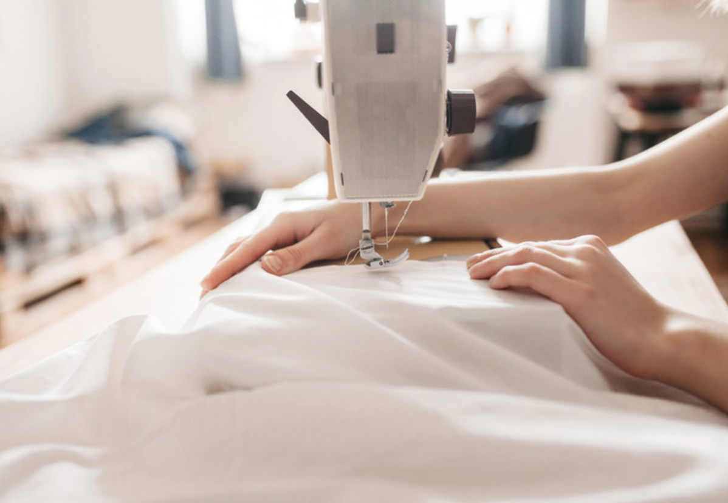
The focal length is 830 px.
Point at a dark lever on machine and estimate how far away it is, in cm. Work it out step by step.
Location: (311, 115)
Edges: (289, 91), (330, 142)
Size in the image = sqrt((330 - 289)^2 + (142 - 91)^2) = 65 px
True size ≈ 5.1 cm
Depth = focal length * true size / size in the image = 830 * 5.1 / 65 = 65.1 cm
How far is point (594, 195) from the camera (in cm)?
74.1
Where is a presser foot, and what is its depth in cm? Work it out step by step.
Location: (375, 256)
Edges: (359, 246), (401, 263)
Size in the image = sqrt((401 - 359)^2 + (263 - 246)^2) = 45 px
True size ≈ 3.5 cm
Depth = focal length * true size / size in the image = 830 * 3.5 / 45 = 64.6 cm
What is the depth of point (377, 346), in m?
0.506
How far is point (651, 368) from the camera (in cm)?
53.6
